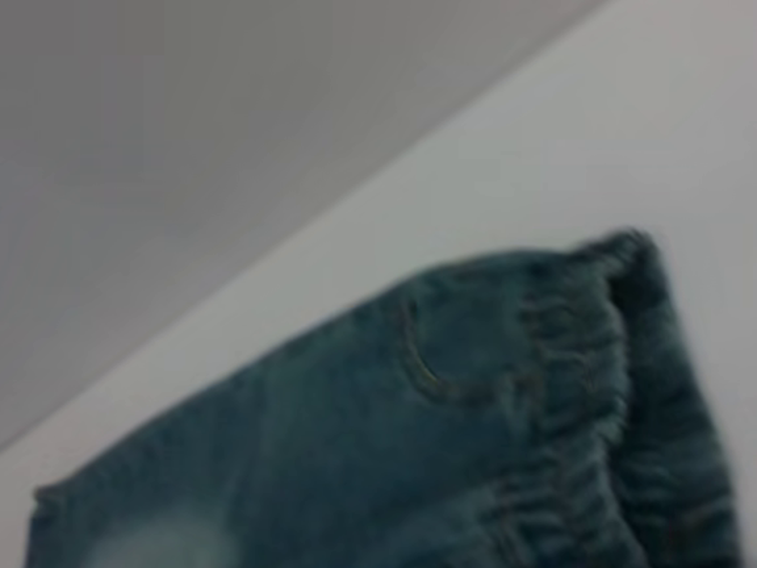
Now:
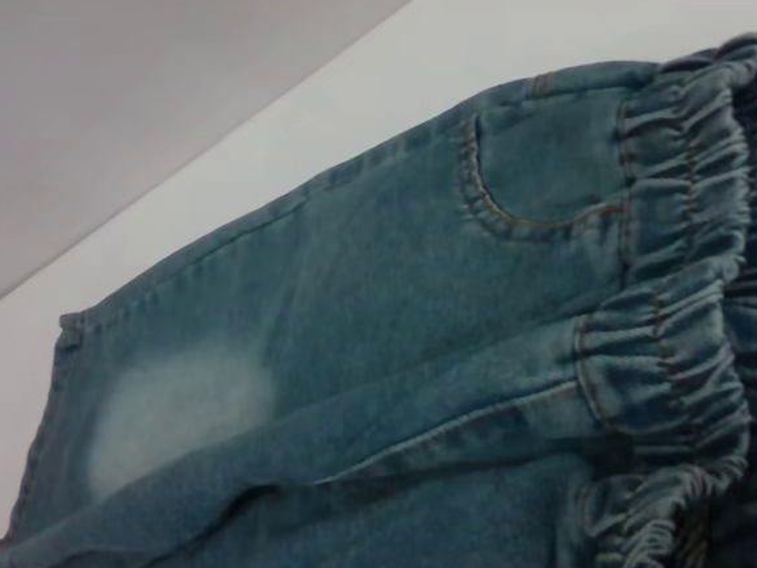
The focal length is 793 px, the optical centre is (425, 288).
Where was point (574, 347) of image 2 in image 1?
[494, 507]
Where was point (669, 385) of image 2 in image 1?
[572, 537]
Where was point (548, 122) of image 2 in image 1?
[470, 301]
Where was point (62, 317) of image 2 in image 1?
[36, 489]
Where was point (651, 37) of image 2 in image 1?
[550, 226]
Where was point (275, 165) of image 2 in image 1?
[238, 336]
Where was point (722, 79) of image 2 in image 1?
[600, 272]
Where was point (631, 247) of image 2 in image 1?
[539, 411]
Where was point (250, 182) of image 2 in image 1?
[215, 352]
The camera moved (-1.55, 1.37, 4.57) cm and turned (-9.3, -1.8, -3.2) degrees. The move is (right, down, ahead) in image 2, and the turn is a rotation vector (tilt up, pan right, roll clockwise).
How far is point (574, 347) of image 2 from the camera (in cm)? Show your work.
Same point in image 1: (494, 507)
Lens distortion: small
With the camera's turn undone = (494, 507) rotated by (9.3, 1.8, 3.2) degrees = (508, 378)
Parallax in x = 508 - 574 = -66 px
Pixels from centre = 508 - 425 = 83 px
Depth = (focal length * move right - pixels from centre * move ahead) / parallax = (793 * (-1.55) - 83 * 4.57) / (-66) = (-1229.15 - 379.31) / (-66) = -1608.46 / (-66) = 24.4 cm
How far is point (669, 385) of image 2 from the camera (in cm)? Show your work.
Same point in image 1: (572, 537)
Lens distortion: small
With the camera's turn undone = (572, 537) rotated by (9.3, 1.8, 3.2) degrees = (582, 411)
Parallax in x = 582 - 669 = -87 px
Pixels from centre = 582 - 425 = 157 px
Depth = (focal length * move right - pixels from centre * move ahead) / parallax = (793 * (-1.55) - 157 * 4.57) / (-87) = (-1229.15 - 717.49) / (-87) = -1946.64 / (-87) = 22.4 cm
